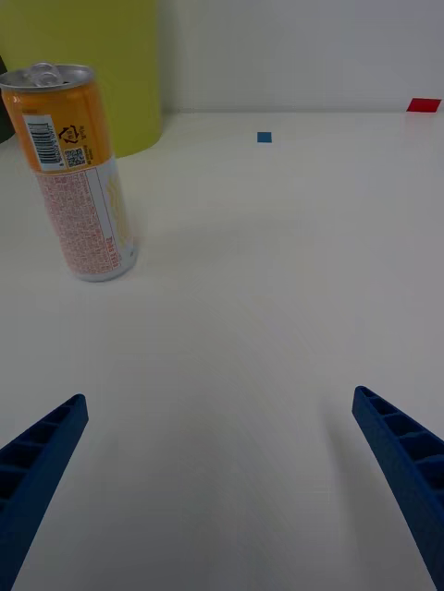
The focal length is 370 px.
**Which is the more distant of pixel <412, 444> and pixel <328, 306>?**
That's pixel <328, 306>.

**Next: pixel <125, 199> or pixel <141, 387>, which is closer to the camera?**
I'd say pixel <141, 387>.

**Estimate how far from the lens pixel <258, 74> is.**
Maybe 52.7 cm.

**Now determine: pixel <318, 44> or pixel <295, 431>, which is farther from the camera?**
Pixel <318, 44>, I'd say.

